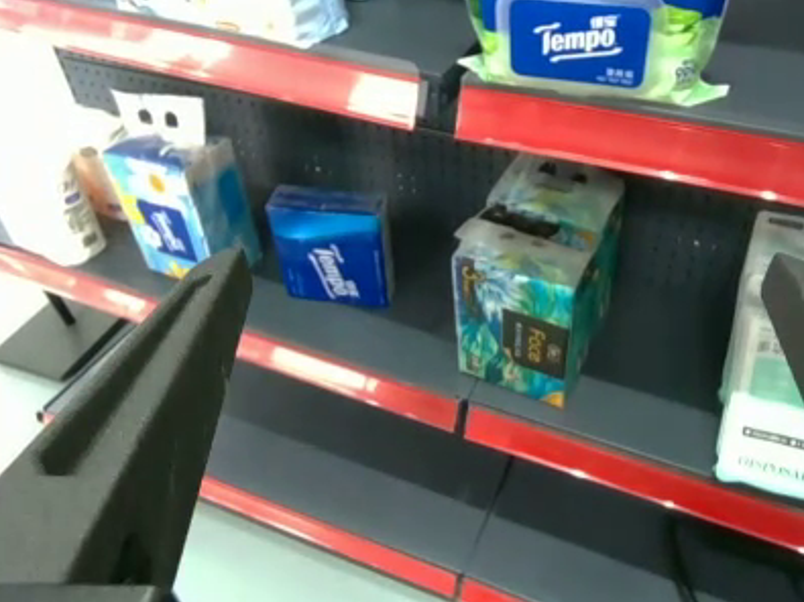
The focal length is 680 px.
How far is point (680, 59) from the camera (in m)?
0.442
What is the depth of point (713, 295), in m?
0.873
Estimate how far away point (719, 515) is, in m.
0.680
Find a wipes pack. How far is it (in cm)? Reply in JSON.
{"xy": [595, 19], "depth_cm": 43.6}
